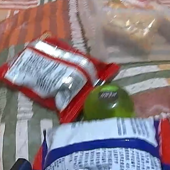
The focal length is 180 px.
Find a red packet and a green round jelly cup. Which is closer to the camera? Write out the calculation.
Red packet: pixel (56, 74), depth ≈ 16.4 cm
Green round jelly cup: pixel (109, 101), depth ≈ 14.0 cm
Compare the depths: 14.0 < 16.4
Closer: green round jelly cup
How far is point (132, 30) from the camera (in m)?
0.178
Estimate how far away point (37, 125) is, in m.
0.159
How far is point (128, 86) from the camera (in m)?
0.193
